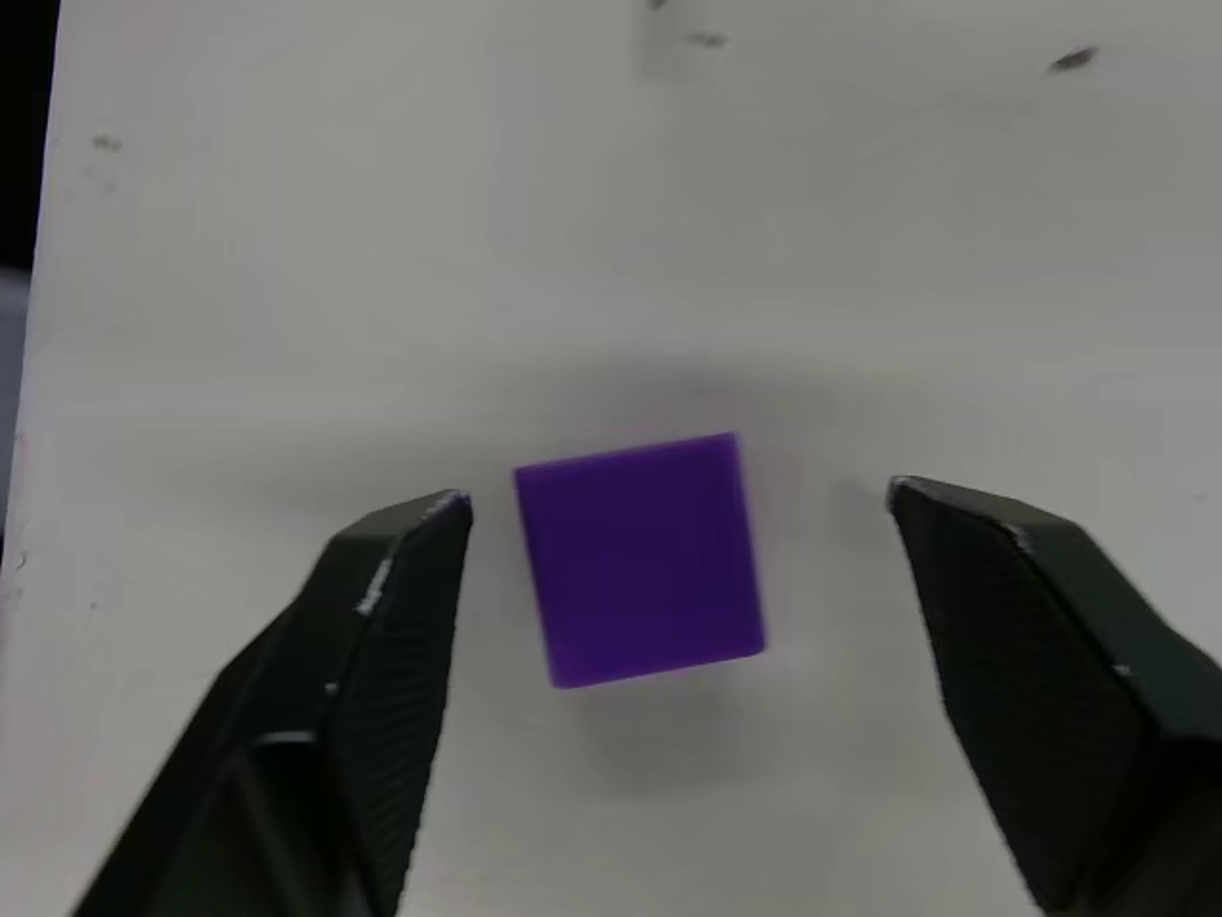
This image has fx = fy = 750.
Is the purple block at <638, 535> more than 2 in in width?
Nope
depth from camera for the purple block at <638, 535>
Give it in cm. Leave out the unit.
9.6
